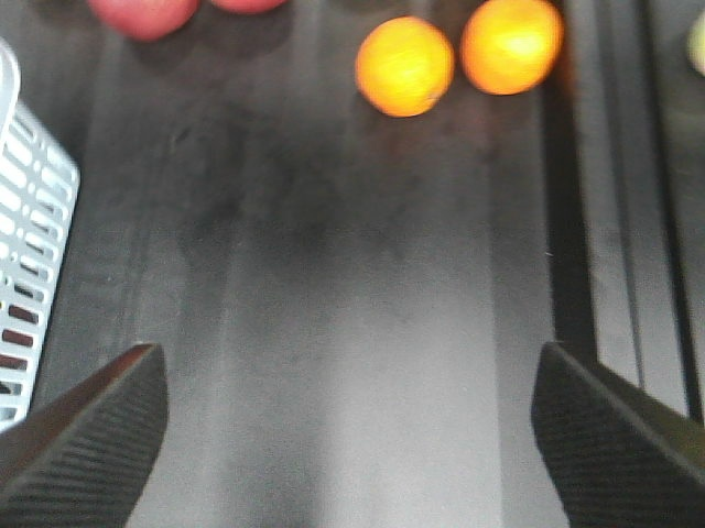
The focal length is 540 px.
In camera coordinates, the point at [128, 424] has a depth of 100 mm.
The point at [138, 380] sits 103 mm from the camera.
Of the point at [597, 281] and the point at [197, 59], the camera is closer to the point at [597, 281].
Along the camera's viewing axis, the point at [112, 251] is 444 mm out.
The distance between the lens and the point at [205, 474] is 393 mm.
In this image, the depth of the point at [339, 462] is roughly 395 mm.
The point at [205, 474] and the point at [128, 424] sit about 326 mm from each other.
